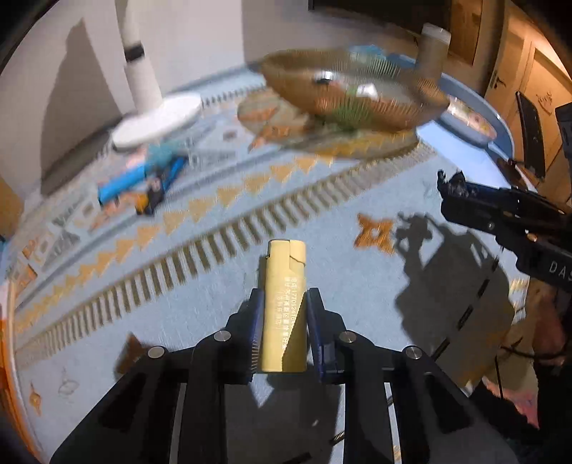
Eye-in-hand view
viewer distance to the pale yellow lighter located at (x=284, y=303):
0.111 m.
estimated 3D distance, pixel (x=361, y=143) to the pale yellow lighter located at (x=284, y=303):
0.208 m.
pixel (x=445, y=194)–pixel (x=455, y=134) distance:
0.311 m.
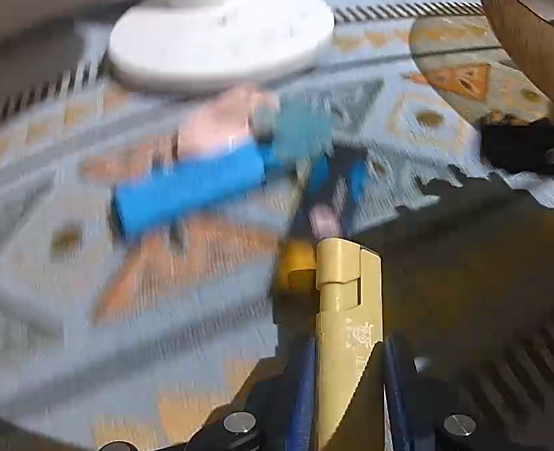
viewer distance to pixel (x=19, y=324):
0.144 m.
estimated 3D distance, the yellow bar located at (x=349, y=361) to pixel (x=19, y=324):
0.133 m.
pixel (x=146, y=128)–pixel (x=152, y=373) distance:
0.131 m.
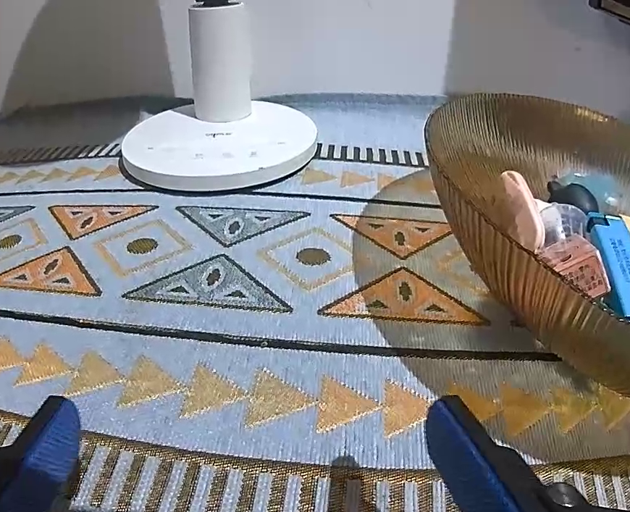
viewer distance to the bowl located at (x=607, y=342):
0.123 m.
estimated 3D distance, the bowl located at (x=607, y=342) to pixel (x=600, y=483):
0.070 m.
pixel (x=368, y=203)–pixel (x=374, y=456) distance:
0.179 m.
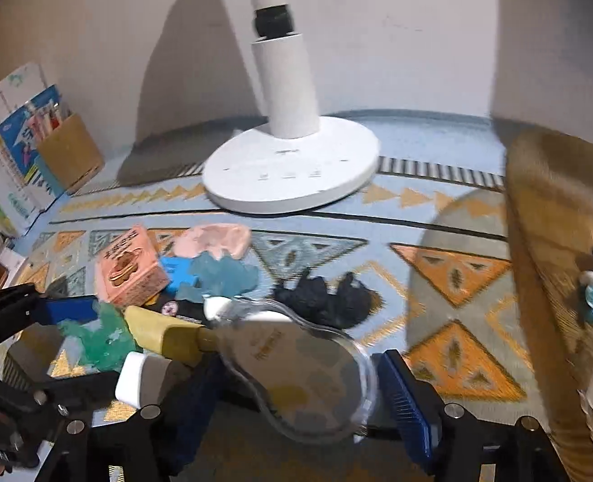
viewer distance to the teal toy located at (x=222, y=277):
0.149 m.
estimated 3D distance, the black clip located at (x=322, y=296) to the teal toy located at (x=222, y=277):
0.058 m.
pixel (x=346, y=315)–pixel (x=341, y=204) distance:
0.099 m.
